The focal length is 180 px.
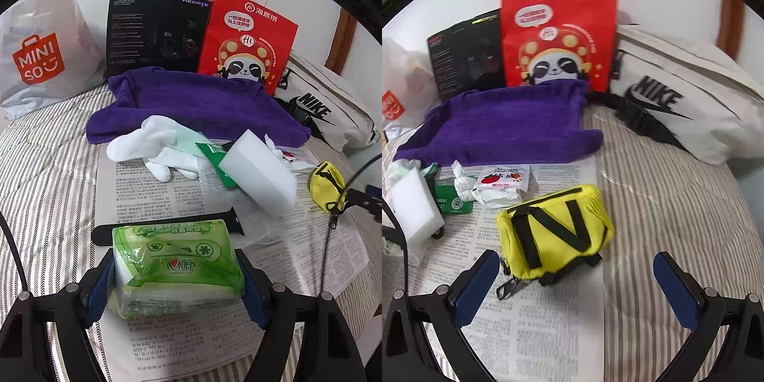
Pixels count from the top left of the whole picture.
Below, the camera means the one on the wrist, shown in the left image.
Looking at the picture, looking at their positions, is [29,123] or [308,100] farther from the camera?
[308,100]

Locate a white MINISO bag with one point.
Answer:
(40, 58)

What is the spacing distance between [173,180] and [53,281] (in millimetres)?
152

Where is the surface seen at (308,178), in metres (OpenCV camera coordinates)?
(0.194, -0.023, 0.253)

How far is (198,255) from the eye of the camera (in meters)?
0.09

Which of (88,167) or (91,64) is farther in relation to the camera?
(91,64)

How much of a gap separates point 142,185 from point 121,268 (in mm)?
104

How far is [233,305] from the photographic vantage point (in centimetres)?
11.9

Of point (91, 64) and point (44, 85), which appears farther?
point (91, 64)

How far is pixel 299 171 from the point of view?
251 mm

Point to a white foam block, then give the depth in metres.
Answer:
[260, 170], 0.156 metres

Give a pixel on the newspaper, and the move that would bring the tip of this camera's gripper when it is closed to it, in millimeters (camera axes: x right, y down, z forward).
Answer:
(148, 193), offset (-29, -42, 45)

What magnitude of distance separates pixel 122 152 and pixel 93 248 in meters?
0.09

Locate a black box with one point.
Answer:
(154, 32)

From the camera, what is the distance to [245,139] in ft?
0.54

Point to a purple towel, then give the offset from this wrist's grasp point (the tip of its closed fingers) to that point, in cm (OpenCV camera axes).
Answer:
(193, 103), offset (1.8, -20.7, 18.1)

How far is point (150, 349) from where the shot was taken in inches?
3.42

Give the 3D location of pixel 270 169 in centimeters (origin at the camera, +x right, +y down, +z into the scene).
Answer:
(7.7, -2.1, 16.2)

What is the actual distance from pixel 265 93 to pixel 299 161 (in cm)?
25.5

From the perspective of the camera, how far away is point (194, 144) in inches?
7.15

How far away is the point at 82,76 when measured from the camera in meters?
0.26

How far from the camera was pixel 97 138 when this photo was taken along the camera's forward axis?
0.20 m
